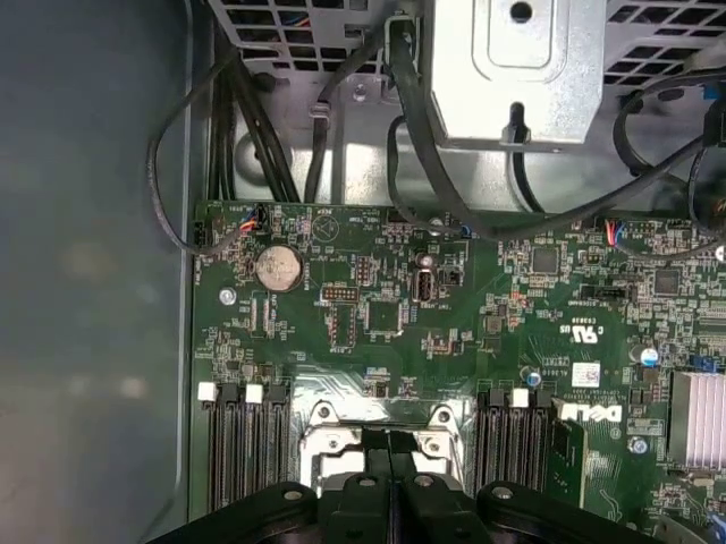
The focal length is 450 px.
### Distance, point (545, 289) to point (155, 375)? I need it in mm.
Approximately 175 mm

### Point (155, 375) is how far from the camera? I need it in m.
Approximately 0.180 m

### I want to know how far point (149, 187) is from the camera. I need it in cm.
Approximately 16.8 cm

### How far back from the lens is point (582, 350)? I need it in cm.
Approximately 21.2 cm

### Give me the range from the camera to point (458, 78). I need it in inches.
Approximately 4.9 in

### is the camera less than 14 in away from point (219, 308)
Yes

